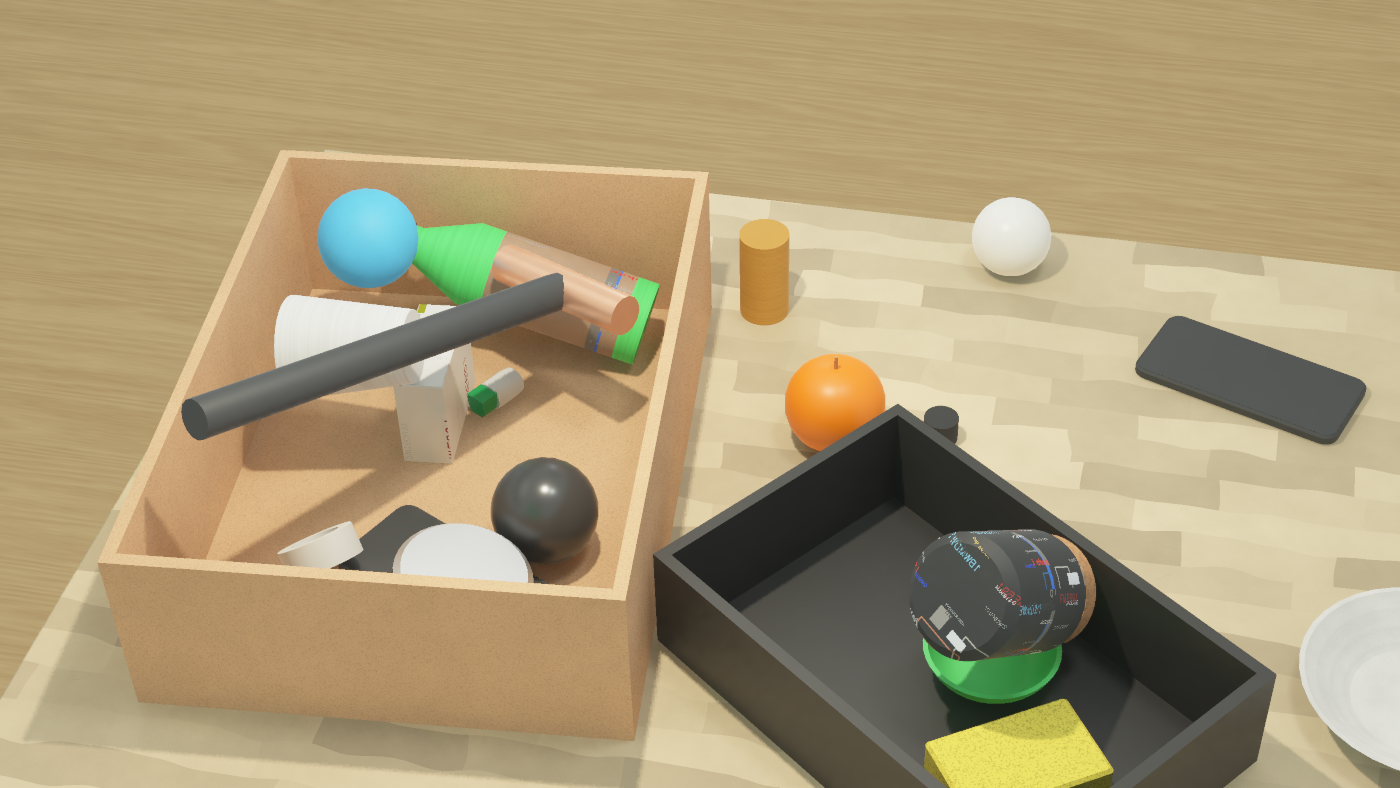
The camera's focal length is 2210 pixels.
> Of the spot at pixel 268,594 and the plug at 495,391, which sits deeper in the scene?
plug at 495,391
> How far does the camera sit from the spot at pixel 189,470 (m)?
1.4
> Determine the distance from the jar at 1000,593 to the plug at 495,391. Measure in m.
0.4
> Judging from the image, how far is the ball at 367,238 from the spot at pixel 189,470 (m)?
0.2
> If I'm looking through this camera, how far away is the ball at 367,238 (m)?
1.4
